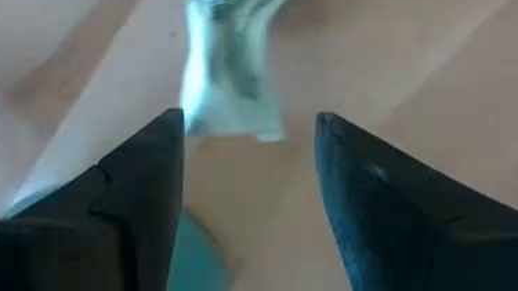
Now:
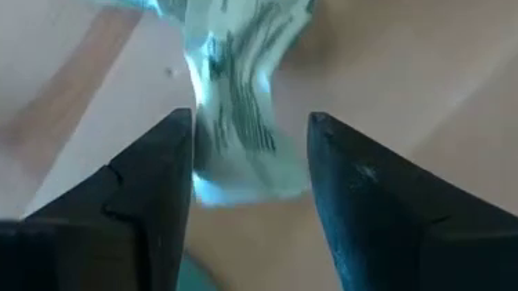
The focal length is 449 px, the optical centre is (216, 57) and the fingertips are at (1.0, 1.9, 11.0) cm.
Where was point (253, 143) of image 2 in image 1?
[243, 88]
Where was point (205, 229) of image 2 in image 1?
[201, 182]
